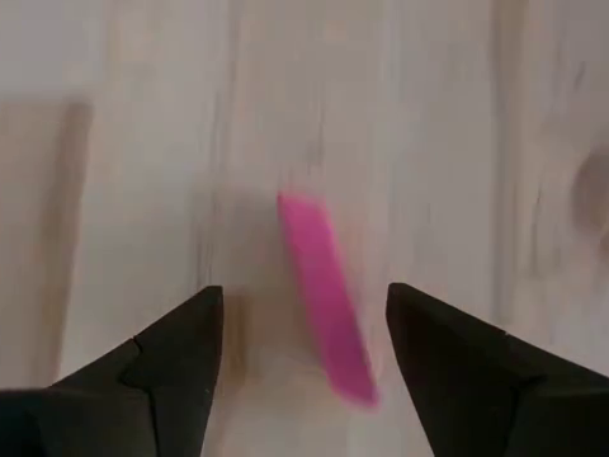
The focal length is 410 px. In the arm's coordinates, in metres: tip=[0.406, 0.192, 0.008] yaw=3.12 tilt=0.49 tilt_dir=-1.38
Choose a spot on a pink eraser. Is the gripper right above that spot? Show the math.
Pink eraser: pixel (306, 227)
Where the gripper would land: (313, 297)
Gap right in the picture: about -0.002 m
Gap up in the picture: about 0.021 m
Picture right, in the arm's axes = (cos(yaw), sin(yaw)) = (cos(3.12), sin(3.12)) = (-1.000, 0.022)
Picture up, in the arm's axes = (-sin(yaw), cos(yaw)) = (-0.022, -1.000)
Move = gap right * picture right + gap up * picture up = -0.002 * (-1.000, 0.022) + 0.021 * (-0.022, -1.000) = (0.002, -0.021) m
New position = tip + move = (0.406, 0.192) + (0.002, -0.021) = (0.408, 0.171) m
Length of the move = sqrt(0.002^2 + (-0.021)^2) = 0.021 m
Lined up (within 0.02 m)? 0.021 >= 0.02, so no
